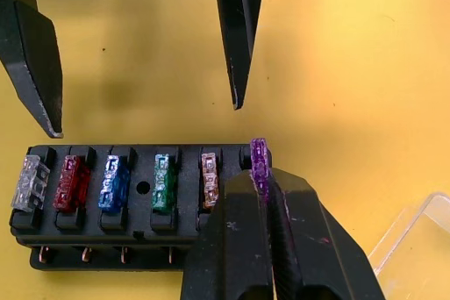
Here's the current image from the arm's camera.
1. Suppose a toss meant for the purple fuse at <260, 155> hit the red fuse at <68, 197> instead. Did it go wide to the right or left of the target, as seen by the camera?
left
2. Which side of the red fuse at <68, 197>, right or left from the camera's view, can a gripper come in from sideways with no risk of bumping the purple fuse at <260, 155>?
left
